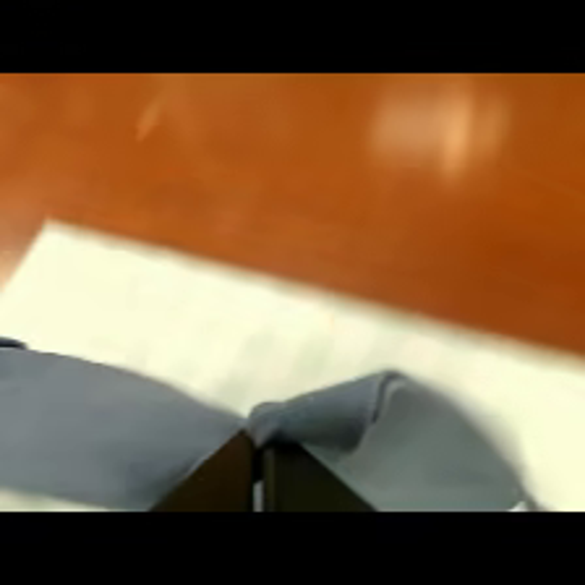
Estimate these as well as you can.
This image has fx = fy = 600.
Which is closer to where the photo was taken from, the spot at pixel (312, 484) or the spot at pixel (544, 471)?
Pretty sure it's the spot at pixel (312, 484).
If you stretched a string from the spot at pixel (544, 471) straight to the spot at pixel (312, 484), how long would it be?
Close to 21.5 in.
